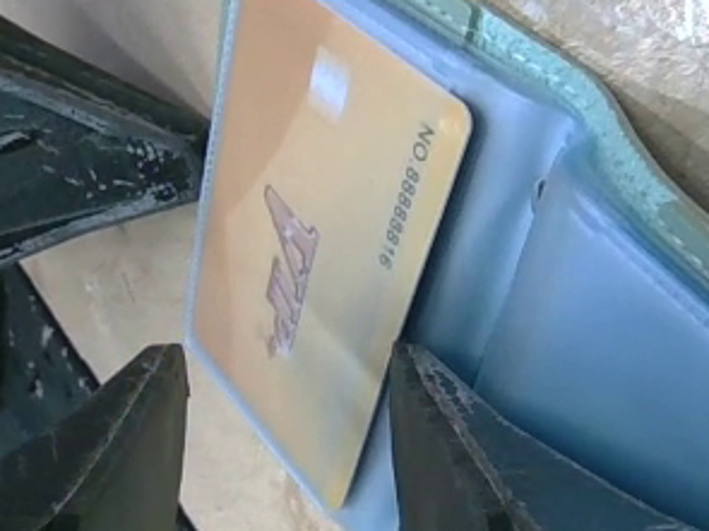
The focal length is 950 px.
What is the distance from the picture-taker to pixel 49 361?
1.056ft

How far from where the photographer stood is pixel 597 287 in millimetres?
106

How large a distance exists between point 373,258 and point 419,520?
40 mm

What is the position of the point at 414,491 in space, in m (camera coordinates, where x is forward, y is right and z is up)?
(0.126, 0.008, -0.030)

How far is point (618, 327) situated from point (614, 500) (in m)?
0.022

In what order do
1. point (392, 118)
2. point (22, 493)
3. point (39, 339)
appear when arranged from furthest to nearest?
point (39, 339)
point (392, 118)
point (22, 493)

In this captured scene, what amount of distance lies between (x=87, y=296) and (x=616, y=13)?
0.684ft

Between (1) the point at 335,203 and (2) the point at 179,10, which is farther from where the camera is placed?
(2) the point at 179,10

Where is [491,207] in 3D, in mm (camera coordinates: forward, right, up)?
(123, 17, 7)

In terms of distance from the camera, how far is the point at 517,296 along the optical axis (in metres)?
0.120

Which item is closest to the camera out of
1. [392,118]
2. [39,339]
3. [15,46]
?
[392,118]

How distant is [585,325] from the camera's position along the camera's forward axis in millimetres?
109

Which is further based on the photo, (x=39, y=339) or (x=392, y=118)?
(x=39, y=339)

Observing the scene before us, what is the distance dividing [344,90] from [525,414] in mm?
54

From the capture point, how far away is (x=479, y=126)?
12.2 centimetres

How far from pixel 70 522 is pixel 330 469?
0.309ft

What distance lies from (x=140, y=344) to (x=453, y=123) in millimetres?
159

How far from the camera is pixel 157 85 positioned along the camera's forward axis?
0.698 feet

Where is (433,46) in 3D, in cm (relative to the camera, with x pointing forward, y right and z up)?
(12.6, 1.0, 2.9)

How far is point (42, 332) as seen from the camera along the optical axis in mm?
321

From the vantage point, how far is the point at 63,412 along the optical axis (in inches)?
12.61

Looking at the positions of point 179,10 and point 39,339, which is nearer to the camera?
point 179,10

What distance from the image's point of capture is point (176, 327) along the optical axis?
236mm
